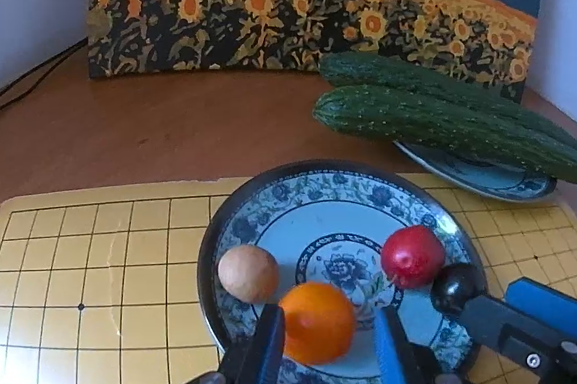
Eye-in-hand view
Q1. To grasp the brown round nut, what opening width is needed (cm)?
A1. 2.7cm

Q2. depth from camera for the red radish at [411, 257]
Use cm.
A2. 15.9cm

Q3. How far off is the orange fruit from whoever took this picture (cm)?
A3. 12.9cm

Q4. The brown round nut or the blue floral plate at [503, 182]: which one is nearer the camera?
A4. the brown round nut

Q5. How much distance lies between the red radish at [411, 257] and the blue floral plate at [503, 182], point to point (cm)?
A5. 14.6cm

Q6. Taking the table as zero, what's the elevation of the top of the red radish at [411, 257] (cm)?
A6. 3.7cm

